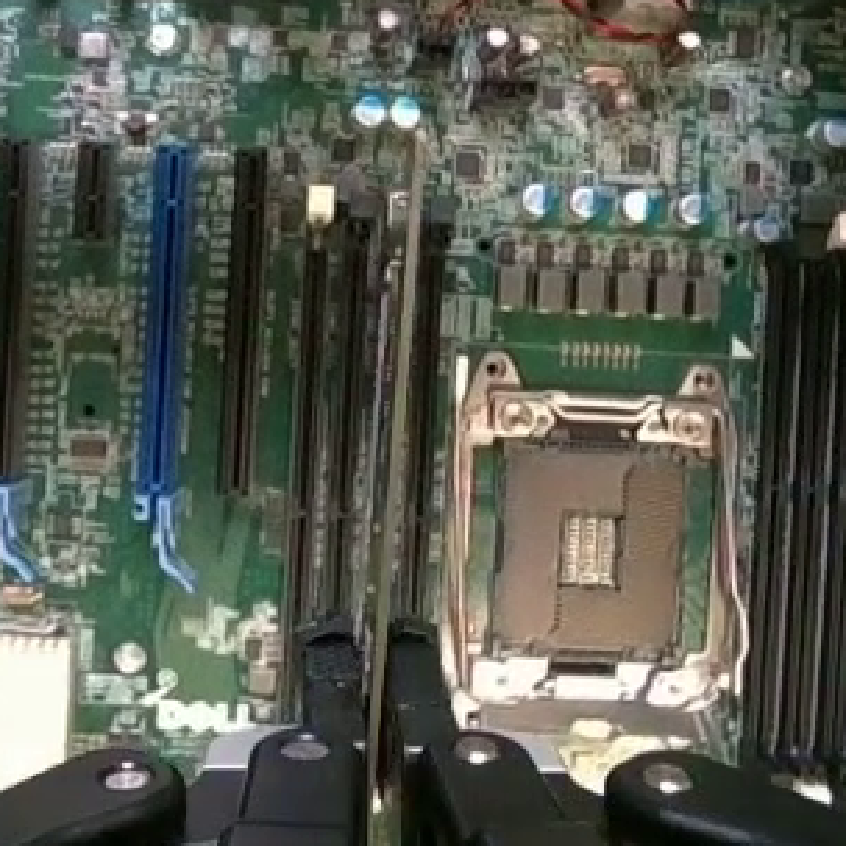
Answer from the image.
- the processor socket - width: 49 mm
